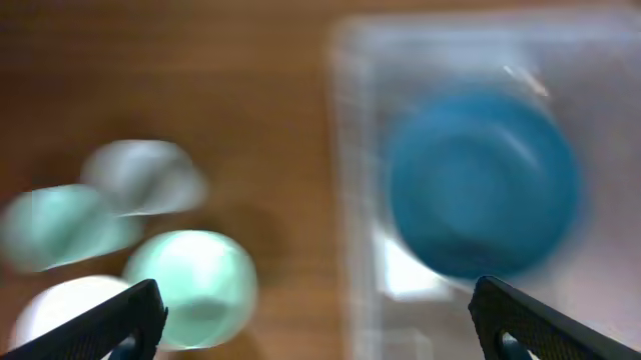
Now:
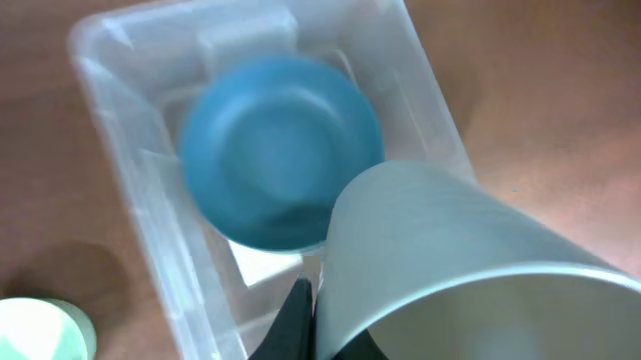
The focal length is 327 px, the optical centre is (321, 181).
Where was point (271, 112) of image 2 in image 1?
[470, 143]
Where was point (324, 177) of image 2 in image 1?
[503, 221]
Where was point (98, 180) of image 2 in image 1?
[294, 156]
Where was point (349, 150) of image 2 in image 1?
[539, 204]
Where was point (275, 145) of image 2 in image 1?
[463, 175]
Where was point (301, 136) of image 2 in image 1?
[491, 175]
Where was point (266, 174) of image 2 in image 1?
[446, 200]
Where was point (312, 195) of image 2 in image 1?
[486, 235]
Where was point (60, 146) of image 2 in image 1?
[275, 118]
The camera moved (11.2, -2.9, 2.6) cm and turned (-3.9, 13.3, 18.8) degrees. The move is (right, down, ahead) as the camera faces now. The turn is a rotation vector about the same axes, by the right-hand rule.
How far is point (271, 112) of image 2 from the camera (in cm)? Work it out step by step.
Match in image 1: (470, 143)
Lens distortion: small
With the camera's turn undone = (470, 143) rotated by (3.9, -13.3, -18.8) degrees = (366, 92)
Parallax in x = 366 - 271 = 95 px
Pixels from centre = 366 - 321 = 45 px
Depth = (focal length * move right - pixels from centre * move ahead) / parallax = (327 * 11.2 - 45 * 2.6) / 95 = (3662.4 - 117) / 95 = 3545.4 / 95 = 37.3 cm
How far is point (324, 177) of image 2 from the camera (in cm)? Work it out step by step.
Match in image 1: (503, 221)
Lens distortion: small
With the camera's turn undone = (503, 221) rotated by (3.9, -13.3, -18.8) degrees = (414, 153)
Parallax in x = 414 - 324 = 90 px
Pixels from centre = 414 - 321 = 93 px
Depth = (focal length * move right - pixels from centre * move ahead) / parallax = (327 * 11.2 - 93 * 2.6) / 90 = (3662.4 - 241.8) / 90 = 3420.6 / 90 = 38.0 cm
